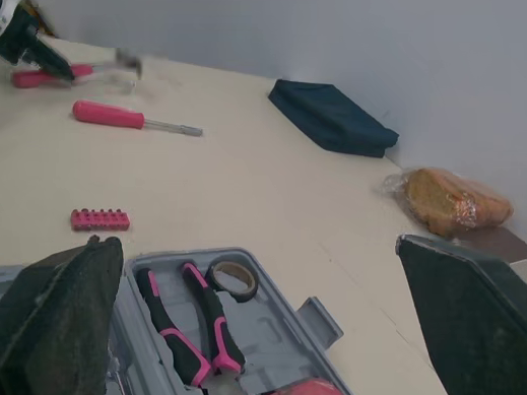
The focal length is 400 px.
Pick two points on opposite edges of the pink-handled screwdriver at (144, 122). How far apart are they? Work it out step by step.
True span ≈ 17.4 cm
Endpoints: (73, 108), (202, 134)
Apparent span = √((202 − 73)² + (134 − 108)²) = 132 px
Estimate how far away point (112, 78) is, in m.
0.605
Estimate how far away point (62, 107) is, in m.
0.489
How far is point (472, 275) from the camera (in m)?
0.070
